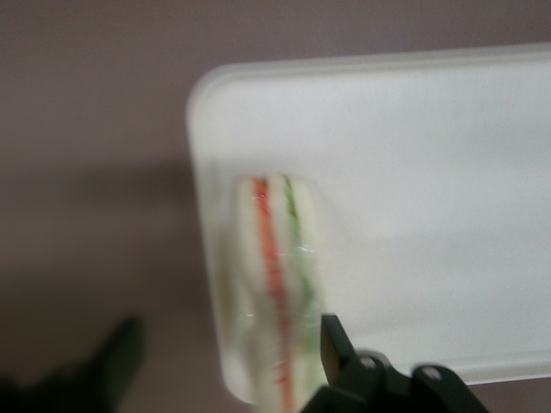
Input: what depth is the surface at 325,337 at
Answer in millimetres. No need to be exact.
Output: Depth: 136 millimetres.
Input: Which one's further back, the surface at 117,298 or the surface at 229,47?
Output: the surface at 117,298
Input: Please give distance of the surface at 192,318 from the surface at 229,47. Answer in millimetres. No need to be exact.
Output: Roughly 204 millimetres in a straight line.
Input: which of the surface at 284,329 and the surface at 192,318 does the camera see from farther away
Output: My answer is the surface at 192,318.
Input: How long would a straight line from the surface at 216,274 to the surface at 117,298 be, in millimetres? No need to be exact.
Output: It comes to 80 millimetres.
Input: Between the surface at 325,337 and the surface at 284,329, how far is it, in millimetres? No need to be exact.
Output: 54 millimetres or so.
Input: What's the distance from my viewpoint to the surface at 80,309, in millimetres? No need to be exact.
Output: That's 260 millimetres.
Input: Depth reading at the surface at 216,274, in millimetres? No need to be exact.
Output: Roughly 258 millimetres.
